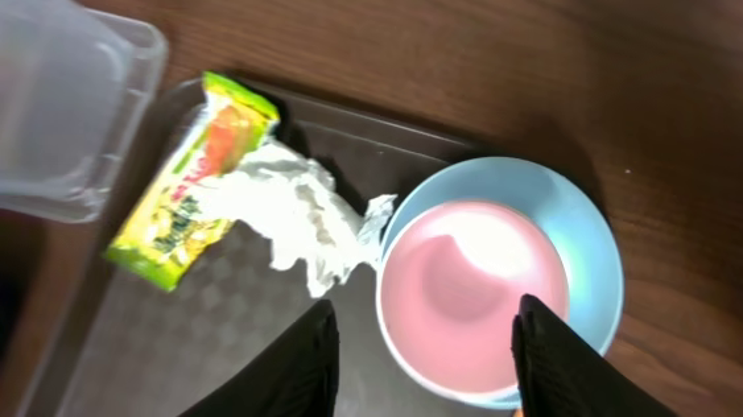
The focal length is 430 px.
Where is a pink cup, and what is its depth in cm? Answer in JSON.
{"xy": [470, 257], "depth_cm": 18.3}
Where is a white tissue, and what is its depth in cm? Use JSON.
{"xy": [277, 194], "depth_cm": 24.5}
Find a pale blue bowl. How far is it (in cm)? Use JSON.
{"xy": [511, 181], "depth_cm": 22.2}
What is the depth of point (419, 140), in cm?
27.2
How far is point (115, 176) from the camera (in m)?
0.274
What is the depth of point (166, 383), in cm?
25.2
